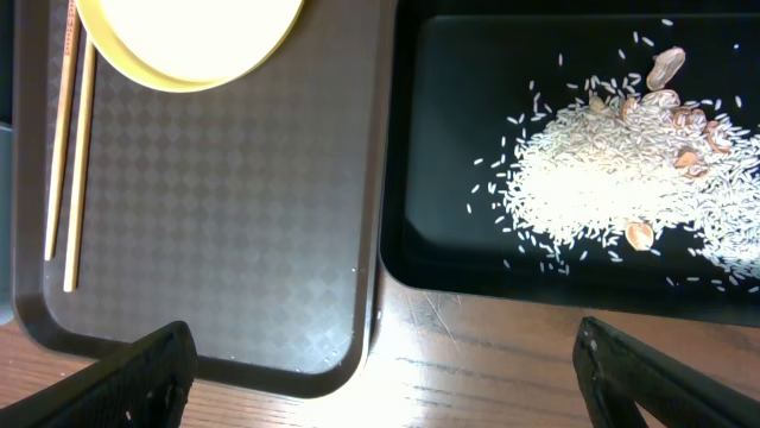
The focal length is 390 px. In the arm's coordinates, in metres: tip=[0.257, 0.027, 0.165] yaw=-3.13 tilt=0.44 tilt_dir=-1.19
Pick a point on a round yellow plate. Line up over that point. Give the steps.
Round yellow plate: pixel (183, 45)
Where the gripper would land: (419, 258)
Offset right in the image ≈ -0.176 m
Offset up in the image ≈ 0.154 m
Image right, in the arm's axes = (cos(yaw), sin(yaw)) = (cos(-3.13), sin(-3.13)) = (-1.000, -0.012)
Image up, in the arm's axes = (-sin(yaw), cos(yaw)) = (0.012, -1.000)
Move = offset right * image right + offset up * image up = -0.176 * (-1.000, -0.012) + 0.154 * (0.012, -1.000) = (0.178, -0.152) m
New position = tip + move = (0.257, 0.027) + (0.178, -0.152) = (0.435, -0.125) m
Distance to move = sqrt(0.178^2 + (-0.152)^2) = 0.234 m
Lined up to begin with (within 0.02 m)? 0.234 >= 0.02, so no
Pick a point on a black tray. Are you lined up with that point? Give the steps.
Black tray: pixel (476, 46)
Where the gripper would land: (419, 258)
Offset right in the image ≈ 0.038 m
Offset up in the image ≈ 0.143 m
Image right, in the arm's axes = (cos(yaw), sin(yaw)) = (cos(-3.13), sin(-3.13)) = (-1.000, -0.012)
Image up, in the arm's axes = (-sin(yaw), cos(yaw)) = (0.012, -1.000)
Move = offset right * image right + offset up * image up = 0.038 * (-1.000, -0.012) + 0.143 * (0.012, -1.000) = (-0.036, -0.143) m
New position = tip + move = (0.257, 0.027) + (-0.036, -0.143) = (0.221, -0.116) m
Distance to move = sqrt((-0.036)^2 + (-0.143)^2) = 0.147 m
Lined up (within 0.02 m)? 0.147 >= 0.02, so no
